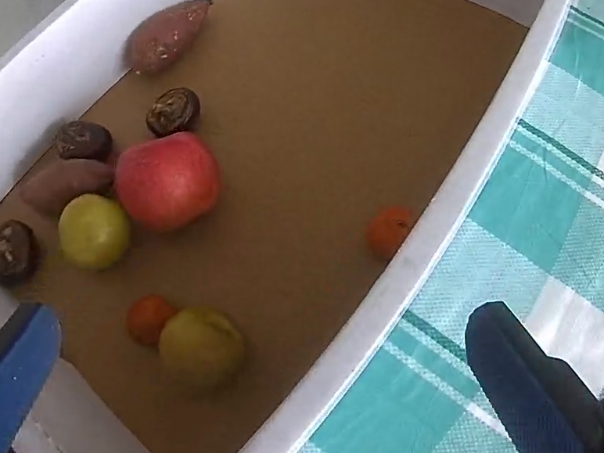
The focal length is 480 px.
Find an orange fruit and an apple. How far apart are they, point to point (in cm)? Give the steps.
Orange fruit: at (390, 227), depth ≈ 28.1 cm
Apple: at (167, 184), depth ≈ 28.7 cm
Offset across the image ≈ 13.6 cm
Depth offset = 28.7 − 28.1 = 0.6 cm
Total distance = √(offset across the image² + depth offset²) = √(13.6² + 0.6²) = 13.6 cm
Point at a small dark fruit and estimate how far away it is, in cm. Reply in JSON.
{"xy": [80, 138], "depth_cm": 35.3}
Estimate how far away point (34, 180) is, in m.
0.330
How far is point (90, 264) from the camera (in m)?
0.298
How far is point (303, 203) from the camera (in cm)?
32.4
